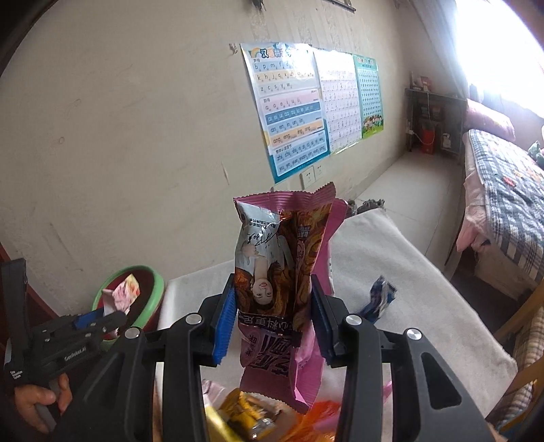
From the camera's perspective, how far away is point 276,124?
2.432 ft

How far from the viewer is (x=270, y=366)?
104mm

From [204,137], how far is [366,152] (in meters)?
1.127

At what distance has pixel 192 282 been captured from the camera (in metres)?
0.430

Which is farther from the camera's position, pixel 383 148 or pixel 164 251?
pixel 383 148

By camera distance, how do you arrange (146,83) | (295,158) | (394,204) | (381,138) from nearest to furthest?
(146,83) < (295,158) < (394,204) < (381,138)

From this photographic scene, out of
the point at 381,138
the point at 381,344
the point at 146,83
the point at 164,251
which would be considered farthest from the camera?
the point at 381,138

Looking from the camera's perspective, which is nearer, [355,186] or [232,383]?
[232,383]

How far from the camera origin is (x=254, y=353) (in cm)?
10.6

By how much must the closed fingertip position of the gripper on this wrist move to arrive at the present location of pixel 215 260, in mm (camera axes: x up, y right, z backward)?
(-88, -225, -662)

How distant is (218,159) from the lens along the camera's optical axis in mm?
650

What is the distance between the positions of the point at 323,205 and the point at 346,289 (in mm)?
286

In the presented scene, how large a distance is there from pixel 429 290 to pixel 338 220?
1.070 feet

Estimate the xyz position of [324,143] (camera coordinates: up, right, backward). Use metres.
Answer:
(0.426, 0.260, -0.960)

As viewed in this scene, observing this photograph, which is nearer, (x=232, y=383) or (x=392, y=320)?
(x=232, y=383)

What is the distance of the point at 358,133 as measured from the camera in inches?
44.65

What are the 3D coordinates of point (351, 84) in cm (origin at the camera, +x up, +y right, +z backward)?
(83.9, 45.6, -92.9)

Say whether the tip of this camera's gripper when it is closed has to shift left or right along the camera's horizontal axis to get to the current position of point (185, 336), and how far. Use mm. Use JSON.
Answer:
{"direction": "left", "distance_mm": 32}

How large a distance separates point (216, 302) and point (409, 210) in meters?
1.394

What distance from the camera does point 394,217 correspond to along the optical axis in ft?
3.662

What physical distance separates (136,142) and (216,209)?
36.3 centimetres

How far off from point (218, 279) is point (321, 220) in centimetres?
36.9

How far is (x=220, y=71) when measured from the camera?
515 millimetres

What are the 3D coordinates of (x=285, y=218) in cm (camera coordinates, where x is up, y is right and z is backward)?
(0.6, 0.7, -11.3)

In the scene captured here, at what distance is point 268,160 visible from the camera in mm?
784

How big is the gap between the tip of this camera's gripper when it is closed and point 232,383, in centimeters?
23.4

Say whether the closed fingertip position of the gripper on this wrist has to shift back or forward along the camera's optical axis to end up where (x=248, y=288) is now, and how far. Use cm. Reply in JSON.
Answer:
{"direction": "back", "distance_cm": 2.6}
